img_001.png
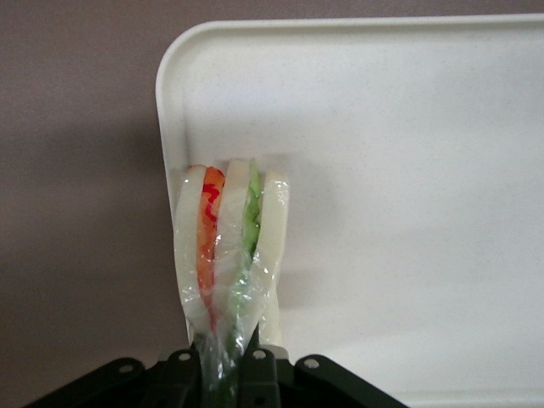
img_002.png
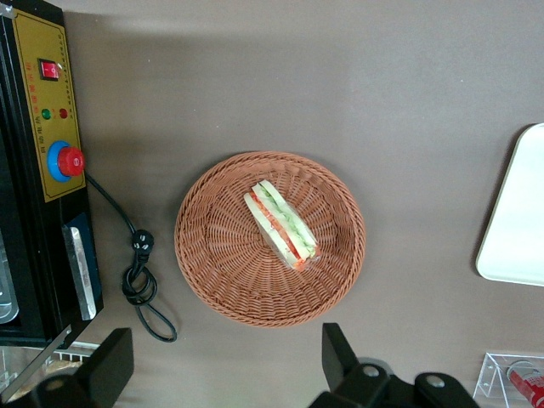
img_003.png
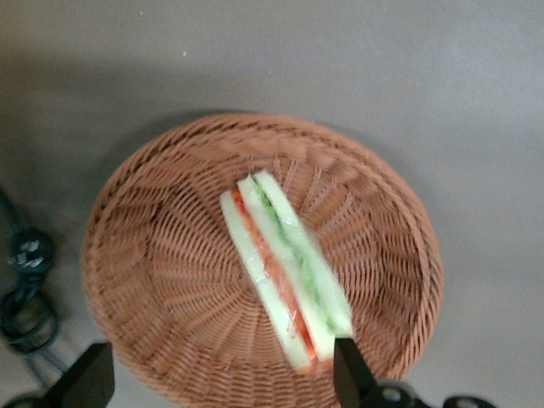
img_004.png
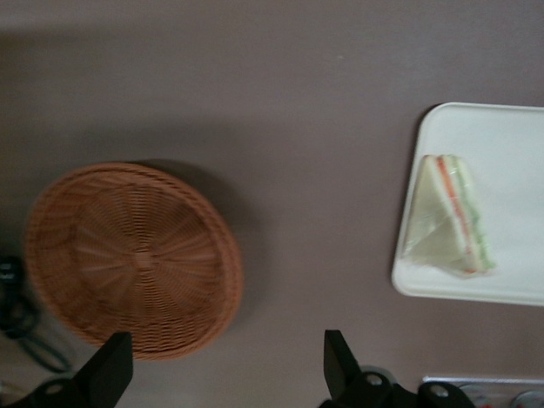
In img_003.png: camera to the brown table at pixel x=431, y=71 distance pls 0.294 metres
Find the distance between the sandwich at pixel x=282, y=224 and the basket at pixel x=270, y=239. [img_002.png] 0.028 metres
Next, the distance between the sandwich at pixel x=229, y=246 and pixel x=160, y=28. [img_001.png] 0.122 metres
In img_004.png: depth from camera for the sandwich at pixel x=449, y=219 0.444 metres
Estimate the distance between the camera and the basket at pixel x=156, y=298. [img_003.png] 0.367 metres
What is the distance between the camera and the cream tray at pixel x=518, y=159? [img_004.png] 0.415 metres
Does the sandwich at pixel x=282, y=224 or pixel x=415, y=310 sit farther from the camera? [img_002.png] pixel x=415, y=310
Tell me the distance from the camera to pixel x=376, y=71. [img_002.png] 0.485 metres
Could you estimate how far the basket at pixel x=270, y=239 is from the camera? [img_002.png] 0.466 metres
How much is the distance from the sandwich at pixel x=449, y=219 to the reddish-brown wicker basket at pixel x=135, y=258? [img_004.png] 0.437 metres
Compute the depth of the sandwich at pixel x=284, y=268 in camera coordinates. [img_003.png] 0.260 metres
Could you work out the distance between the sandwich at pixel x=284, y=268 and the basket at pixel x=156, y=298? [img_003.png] 0.168 metres
